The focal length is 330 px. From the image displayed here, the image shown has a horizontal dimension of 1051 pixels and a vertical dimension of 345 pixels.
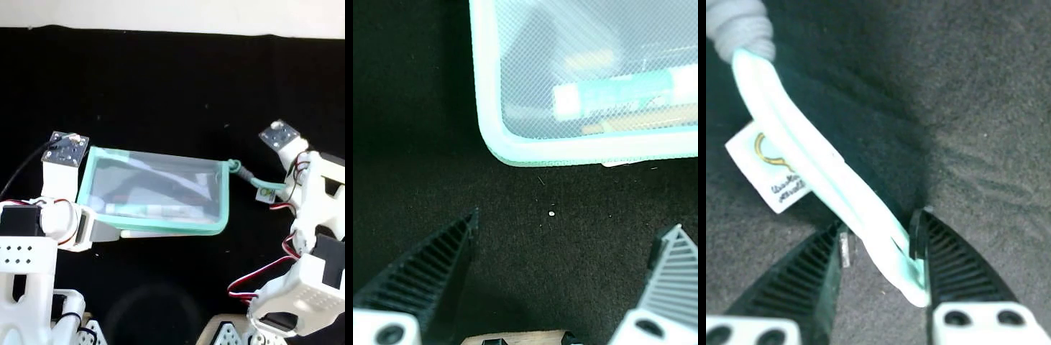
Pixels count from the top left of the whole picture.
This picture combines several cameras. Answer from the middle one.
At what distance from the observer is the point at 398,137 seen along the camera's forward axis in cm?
18.1

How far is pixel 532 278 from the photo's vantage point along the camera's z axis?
0.675 feet

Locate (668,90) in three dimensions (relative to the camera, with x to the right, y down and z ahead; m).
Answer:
(0.075, -0.043, 0.178)

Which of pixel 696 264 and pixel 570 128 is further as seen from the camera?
pixel 570 128

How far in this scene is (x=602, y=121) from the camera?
0.18m

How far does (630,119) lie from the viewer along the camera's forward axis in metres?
0.18

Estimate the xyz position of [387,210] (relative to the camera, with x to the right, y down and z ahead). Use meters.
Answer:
(-0.083, 0.023, 0.191)

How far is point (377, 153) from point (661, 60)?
163 millimetres

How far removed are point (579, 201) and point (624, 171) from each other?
3.1cm

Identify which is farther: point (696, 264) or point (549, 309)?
point (549, 309)

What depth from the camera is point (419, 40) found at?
16.9 centimetres

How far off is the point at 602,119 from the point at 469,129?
2.90 inches

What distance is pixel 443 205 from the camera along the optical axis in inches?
7.56

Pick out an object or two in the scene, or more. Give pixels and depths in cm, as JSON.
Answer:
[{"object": "stationery", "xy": [638, 97], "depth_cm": 17.8}]

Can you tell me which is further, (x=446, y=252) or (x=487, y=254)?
(x=487, y=254)

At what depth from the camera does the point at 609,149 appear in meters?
0.16

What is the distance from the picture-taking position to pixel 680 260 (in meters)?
0.10

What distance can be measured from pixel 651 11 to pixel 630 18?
0.43 inches
